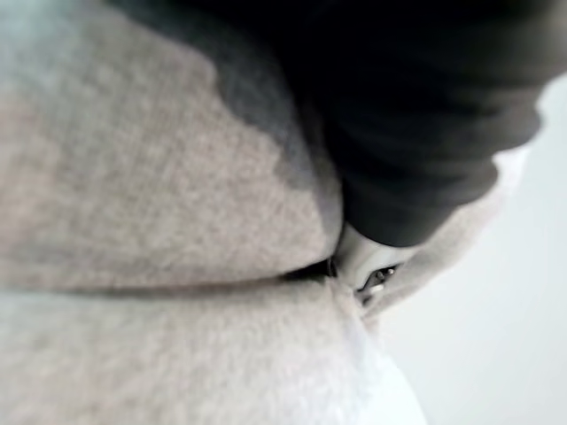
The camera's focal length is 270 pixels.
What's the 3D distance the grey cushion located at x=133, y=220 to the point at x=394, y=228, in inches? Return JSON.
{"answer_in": 2.5}
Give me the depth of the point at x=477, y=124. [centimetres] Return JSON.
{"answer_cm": 5.4}
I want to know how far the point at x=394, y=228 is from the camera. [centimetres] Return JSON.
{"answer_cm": 7.5}
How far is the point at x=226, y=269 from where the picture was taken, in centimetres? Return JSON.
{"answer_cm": 7.2}
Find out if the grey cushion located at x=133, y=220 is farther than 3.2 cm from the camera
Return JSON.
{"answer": true}
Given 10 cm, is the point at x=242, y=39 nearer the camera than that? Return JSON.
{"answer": true}
